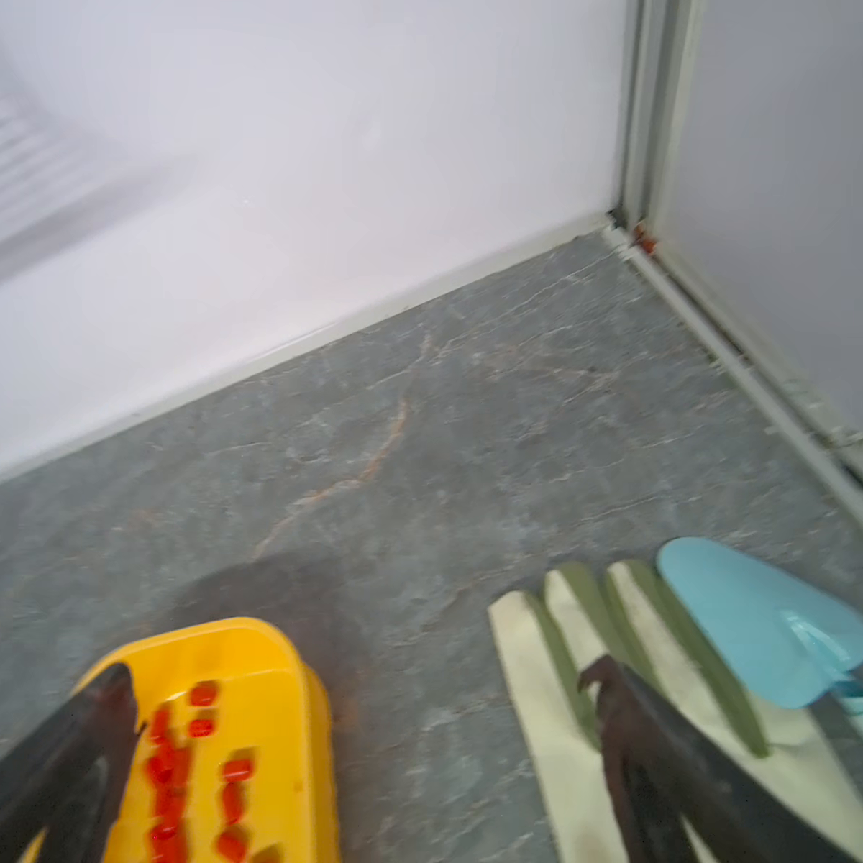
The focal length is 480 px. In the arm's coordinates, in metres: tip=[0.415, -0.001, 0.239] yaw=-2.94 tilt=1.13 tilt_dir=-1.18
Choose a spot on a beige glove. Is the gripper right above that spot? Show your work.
Beige glove: at (801, 774)
Where the gripper would land: (515, 762)
Offset right in the picture ~ 0.125 m
Offset up in the picture ~ -0.006 m
Picture right, in the arm's axes = (cos(yaw), sin(yaw)) = (cos(-2.94), sin(-2.94)) = (-0.980, -0.200)
Picture up, in the arm's axes = (-sin(yaw), cos(yaw)) = (0.200, -0.980)
Move = offset right * picture right + offset up * picture up = 0.125 * (-0.980, -0.200) + (-0.006) * (0.200, -0.980) = (-0.124, -0.019) m
Goal = tip + move = (0.415, -0.001) + (-0.124, -0.019) = (0.291, -0.020) m
Distance to move = sqrt((-0.124)**2 + (-0.019)**2) = 0.125 m
Lined up (within 0.02 m)? 0.125 >= 0.02, so no
